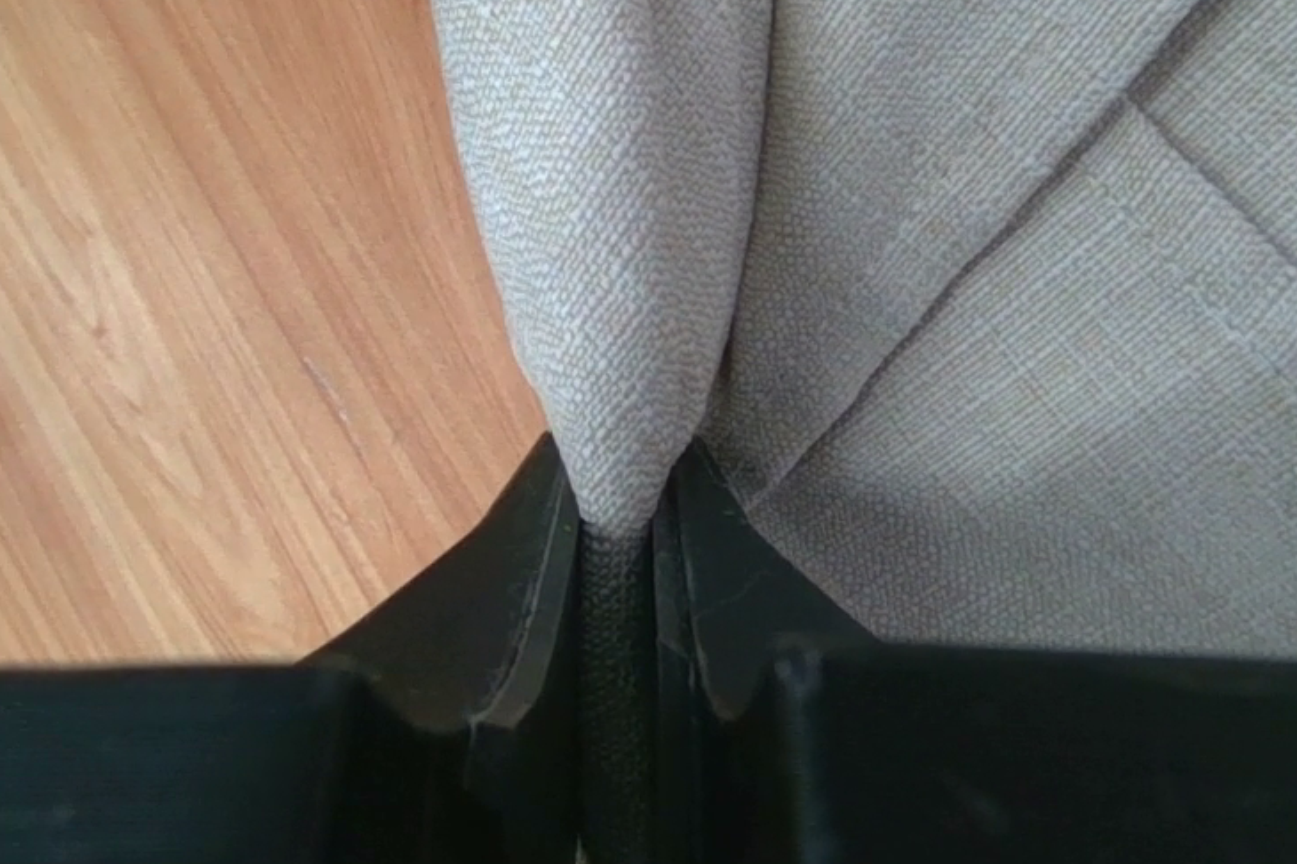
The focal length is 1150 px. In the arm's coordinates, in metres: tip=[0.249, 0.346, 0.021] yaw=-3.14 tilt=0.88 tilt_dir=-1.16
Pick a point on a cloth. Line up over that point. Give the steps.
Cloth: pixel (1121, 96)
Where the gripper would land: (639, 452)
Error right in the picture ≈ 0.060 m
Error up in the picture ≈ 0.044 m
Picture right, in the arm's axes = (cos(yaw), sin(yaw)) = (cos(-3.14), sin(-3.14)) = (-1.000, -0.002)
Picture up, in the arm's axes = (-sin(yaw), cos(yaw)) = (0.002, -1.000)
Move = error right · picture right + error up · picture up = 0.060 · (-1.000, -0.002) + 0.044 · (0.002, -1.000) = (-0.060, -0.044) m
New position = tip + move = (0.249, 0.346) + (-0.060, -0.044) = (0.189, 0.302) m
Length of the move = √((-0.060)² + (-0.044)²) = 0.074 m
Lined up to begin with (within 0.02 m)? 0.074 ≥ 0.02, so no
